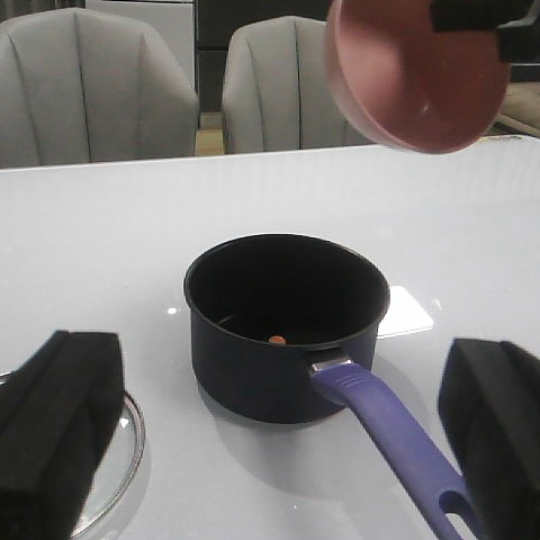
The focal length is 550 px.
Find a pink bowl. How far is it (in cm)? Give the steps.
Position in the image: (419, 89)
Endpoints: (329, 76), (509, 76)
Size in the image = 509 - 329 = 180 px
Physical size ≈ 12.1 cm
Depth = focal length · physical size / size in the image = 550 · 12.1 / 180 = 37.0 cm
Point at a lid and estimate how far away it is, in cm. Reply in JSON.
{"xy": [114, 477], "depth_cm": 38.9}
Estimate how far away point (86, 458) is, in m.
0.08
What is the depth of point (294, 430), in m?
0.43
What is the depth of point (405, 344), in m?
0.53
